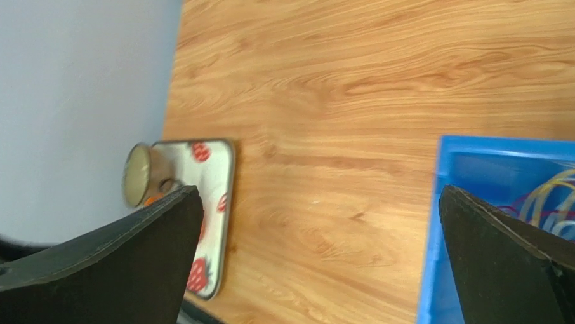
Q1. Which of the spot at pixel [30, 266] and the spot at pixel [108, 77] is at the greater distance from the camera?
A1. spot at pixel [108, 77]

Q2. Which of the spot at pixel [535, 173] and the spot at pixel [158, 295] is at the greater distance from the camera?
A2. spot at pixel [535, 173]

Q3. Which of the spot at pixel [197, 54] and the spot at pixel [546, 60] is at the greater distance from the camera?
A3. spot at pixel [197, 54]

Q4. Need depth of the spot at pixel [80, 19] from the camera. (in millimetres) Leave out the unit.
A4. 882

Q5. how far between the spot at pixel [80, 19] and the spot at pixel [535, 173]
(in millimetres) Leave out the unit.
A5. 906

